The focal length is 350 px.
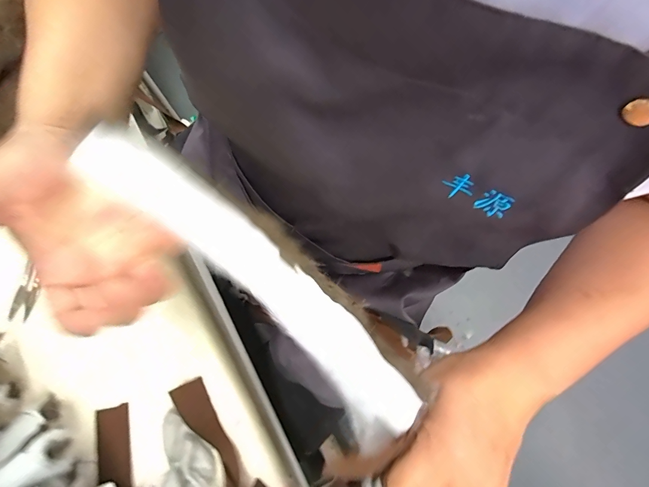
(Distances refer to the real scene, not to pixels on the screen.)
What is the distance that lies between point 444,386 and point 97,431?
11.80 inches

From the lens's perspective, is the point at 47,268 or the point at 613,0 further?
the point at 47,268

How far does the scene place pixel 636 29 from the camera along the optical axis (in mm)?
130

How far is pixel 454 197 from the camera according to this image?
199 mm

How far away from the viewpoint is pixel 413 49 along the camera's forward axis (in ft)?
0.479

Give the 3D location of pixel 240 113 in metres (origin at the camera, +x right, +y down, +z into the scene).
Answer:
(-0.056, -0.086, 0.231)

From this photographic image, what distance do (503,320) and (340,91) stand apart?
103.5cm

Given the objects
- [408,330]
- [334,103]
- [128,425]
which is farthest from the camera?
[408,330]

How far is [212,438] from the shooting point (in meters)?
0.296

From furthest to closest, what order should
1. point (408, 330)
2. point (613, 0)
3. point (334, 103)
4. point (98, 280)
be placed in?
point (408, 330), point (98, 280), point (334, 103), point (613, 0)

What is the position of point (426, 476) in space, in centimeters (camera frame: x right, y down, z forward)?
(5.4, 12.4, 18.5)

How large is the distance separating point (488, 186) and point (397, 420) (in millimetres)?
139

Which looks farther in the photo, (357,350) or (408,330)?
(408,330)

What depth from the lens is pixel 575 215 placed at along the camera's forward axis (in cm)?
18.1

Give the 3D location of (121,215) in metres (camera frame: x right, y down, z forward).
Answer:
(-0.128, -0.018, 0.220)

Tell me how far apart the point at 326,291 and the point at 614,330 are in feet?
0.639

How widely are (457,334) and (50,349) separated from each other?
100.9 centimetres

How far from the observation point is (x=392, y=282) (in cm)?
42.9

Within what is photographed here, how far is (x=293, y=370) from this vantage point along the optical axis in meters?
0.429

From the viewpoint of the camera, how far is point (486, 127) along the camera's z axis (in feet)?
0.556

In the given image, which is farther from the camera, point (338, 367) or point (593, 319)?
point (593, 319)

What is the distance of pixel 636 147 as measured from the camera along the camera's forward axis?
14.7cm

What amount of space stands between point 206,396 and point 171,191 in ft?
0.653
